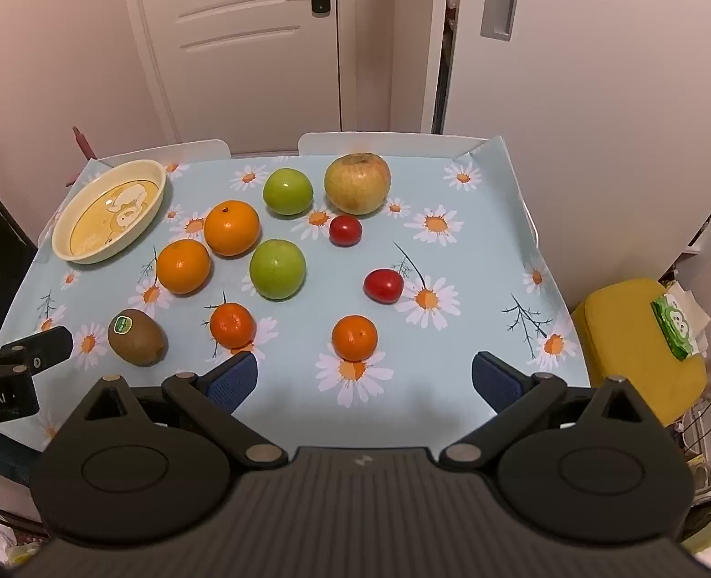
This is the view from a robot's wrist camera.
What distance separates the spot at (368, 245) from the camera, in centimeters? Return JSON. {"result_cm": 36}
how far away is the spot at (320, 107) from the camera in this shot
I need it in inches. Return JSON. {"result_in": 48}
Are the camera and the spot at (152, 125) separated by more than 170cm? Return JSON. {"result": false}
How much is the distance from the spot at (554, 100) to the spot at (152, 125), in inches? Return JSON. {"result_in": 59}
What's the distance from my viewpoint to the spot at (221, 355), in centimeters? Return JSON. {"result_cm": 29}
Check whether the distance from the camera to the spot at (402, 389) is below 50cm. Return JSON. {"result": true}
